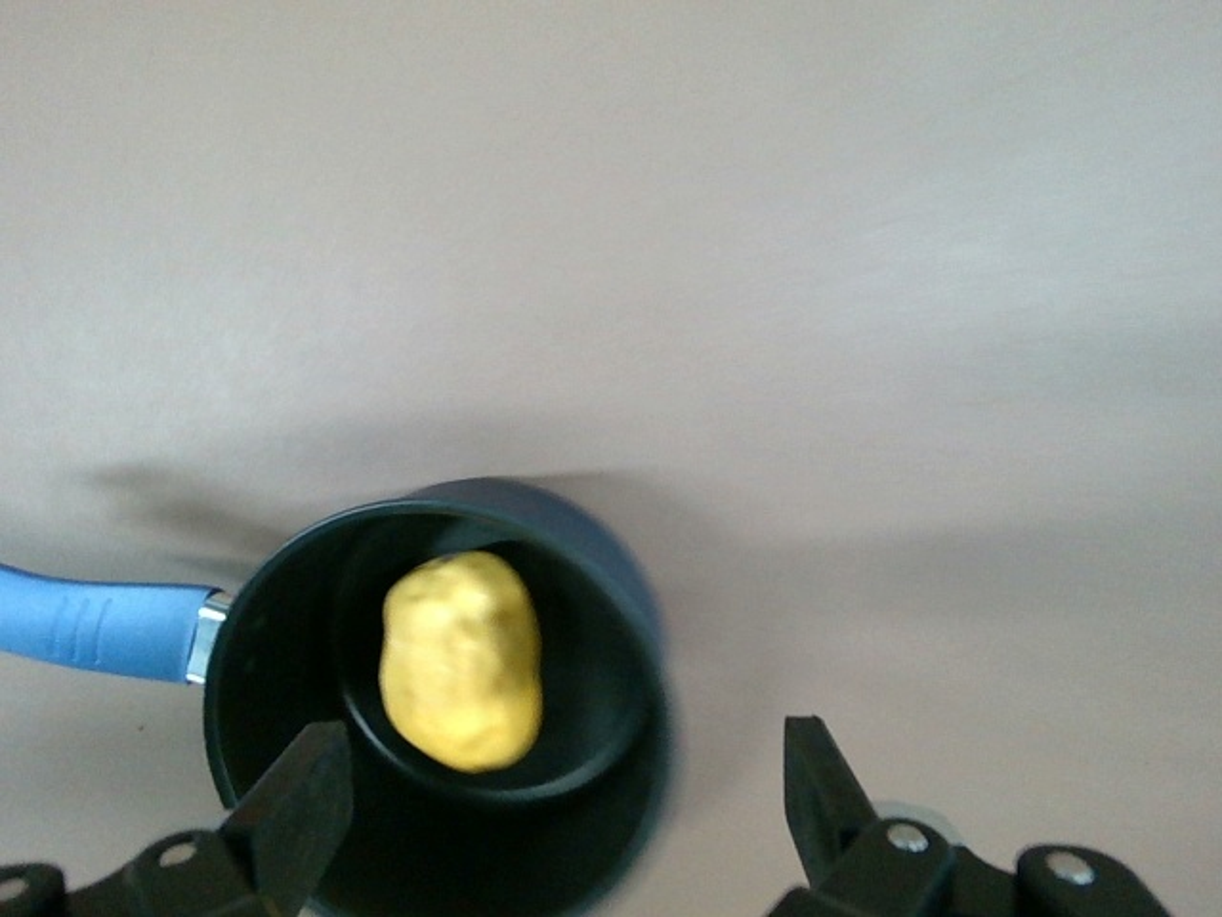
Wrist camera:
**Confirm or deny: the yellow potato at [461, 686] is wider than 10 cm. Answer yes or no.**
no

